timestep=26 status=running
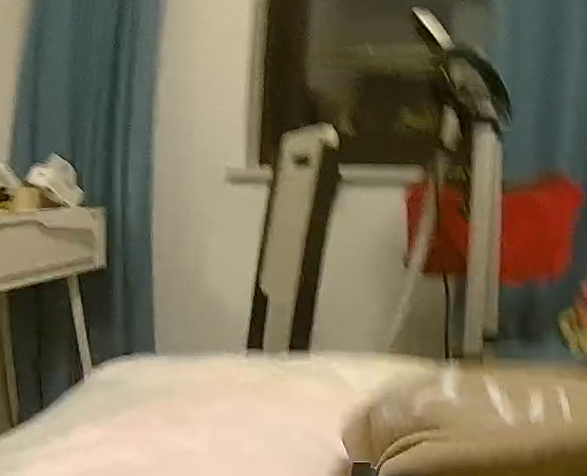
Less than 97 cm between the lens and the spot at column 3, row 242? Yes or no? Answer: no
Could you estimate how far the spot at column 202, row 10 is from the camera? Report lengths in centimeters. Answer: 185
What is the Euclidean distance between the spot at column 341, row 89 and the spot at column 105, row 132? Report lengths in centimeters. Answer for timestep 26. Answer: 71
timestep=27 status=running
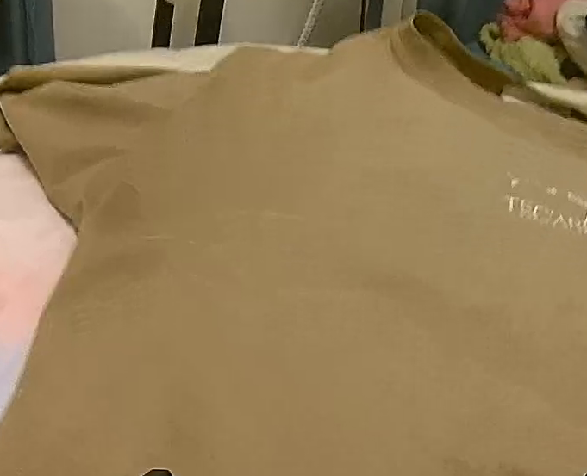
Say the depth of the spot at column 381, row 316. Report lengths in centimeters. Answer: 23
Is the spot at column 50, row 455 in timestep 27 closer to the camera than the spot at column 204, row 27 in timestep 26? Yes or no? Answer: yes
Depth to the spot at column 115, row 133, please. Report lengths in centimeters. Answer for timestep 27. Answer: 34
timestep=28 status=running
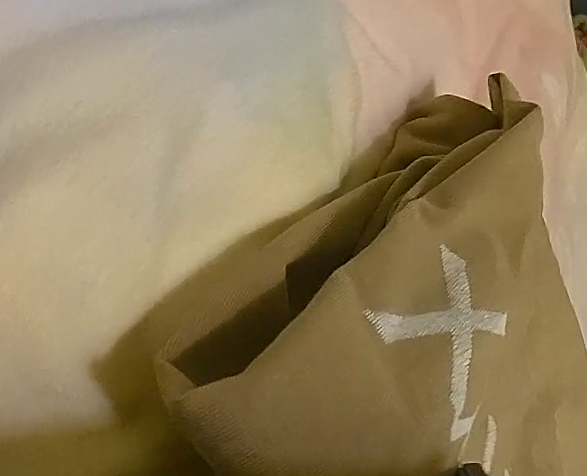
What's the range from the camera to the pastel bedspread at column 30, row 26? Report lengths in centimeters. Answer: 12
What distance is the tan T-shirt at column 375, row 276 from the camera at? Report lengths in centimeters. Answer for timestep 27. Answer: 25
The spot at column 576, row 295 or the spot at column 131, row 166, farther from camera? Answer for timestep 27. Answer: spot at column 131, row 166
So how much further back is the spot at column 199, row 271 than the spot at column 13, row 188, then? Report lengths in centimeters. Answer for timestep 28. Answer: 4
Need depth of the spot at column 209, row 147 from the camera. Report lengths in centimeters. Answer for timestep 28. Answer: 16
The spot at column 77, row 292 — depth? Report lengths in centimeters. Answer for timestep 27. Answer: 24
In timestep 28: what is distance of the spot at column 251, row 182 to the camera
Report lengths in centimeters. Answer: 18
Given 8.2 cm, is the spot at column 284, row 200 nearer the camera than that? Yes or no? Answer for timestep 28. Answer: no
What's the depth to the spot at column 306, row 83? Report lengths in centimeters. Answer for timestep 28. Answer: 20
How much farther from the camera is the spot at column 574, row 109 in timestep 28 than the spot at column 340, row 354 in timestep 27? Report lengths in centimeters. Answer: 32
